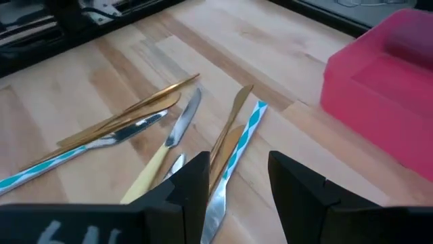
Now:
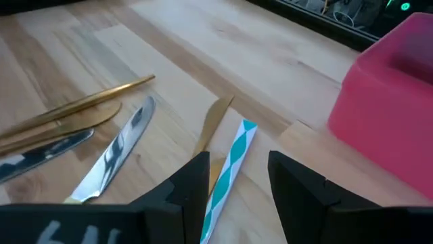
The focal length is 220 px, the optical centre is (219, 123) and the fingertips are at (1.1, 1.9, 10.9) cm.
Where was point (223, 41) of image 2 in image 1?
[247, 42]
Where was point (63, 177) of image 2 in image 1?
[156, 136]
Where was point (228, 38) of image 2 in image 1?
[250, 38]
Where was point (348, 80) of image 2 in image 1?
[327, 72]
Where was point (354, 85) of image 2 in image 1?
[331, 75]
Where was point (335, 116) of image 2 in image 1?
[323, 96]
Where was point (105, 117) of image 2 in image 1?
[172, 102]
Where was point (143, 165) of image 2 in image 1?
[197, 129]
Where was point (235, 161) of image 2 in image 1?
[252, 126]
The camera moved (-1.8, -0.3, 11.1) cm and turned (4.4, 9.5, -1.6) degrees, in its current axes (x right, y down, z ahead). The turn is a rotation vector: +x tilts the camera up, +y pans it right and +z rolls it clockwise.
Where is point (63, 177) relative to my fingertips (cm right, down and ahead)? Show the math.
Match in image 1: (156, 136)
Lens distortion: small
With the camera's turn undone = (156, 136) rotated by (-4.4, -9.5, 1.6) degrees = (113, 152)
Parallax in x = 113 − 63 = 50 px
Pixels from centre = 113 − 219 = -106 px
Depth = (focal length × move right − pixels from centre × move ahead) / parallax = (220 × (-1.8) − (-106) × 11.1) / 50 = (-396 − (-1176.6)) / 50 = 780.6 / 50 = 15.6 cm
Right of the camera = (x − centre x) × depth / focal length = (63 − 219) × 15.6 / 220 = -11.1 cm
Down from the camera = (y − centre y) × depth / focal length = (177 − 123) × 15.6 / 220 = 3.8 cm
From the fingertips = (right, down, depth) − fingertips = (-11.1, 3.8, 15.6) − (1.1, 1.9, 10.9) = (-12.2, 1.9, 4.7) cm
Would closing now pinch that exact spot? no
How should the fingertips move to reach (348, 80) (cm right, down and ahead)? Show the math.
Match in image 1: (327, 72)
Lens distortion: small
With the camera's turn undone = (327, 72) rotated by (-4.4, -9.5, 1.6) degrees = (285, 94)
Parallax in x = 285 − 348 = -63 px
Pixels from centre = 285 − 219 = 66 px
Depth = (focal length × move right − pixels from centre × move ahead) / parallax = (220 × (-1.8) − 66 × 11.1) / (-63) = (-396 − 732.6) / (-63) = -1128.6 / (-63) = 17.9 cm
Right of the camera = (x − centre x) × depth / focal length = (348 − 219) × 17.9 / 220 = 10.5 cm
Down from the camera = (y − centre y) × depth / focal length = (80 − 123) × 17.9 / 220 = -3.5 cm
From the fingertips = (right, down, depth) − fingertips = (10.5, -3.5, 17.9) − (1.1, 1.9, 10.9) = (9.4, -5.4, 7.0) cm
Would closing now pinch that exact spot? no
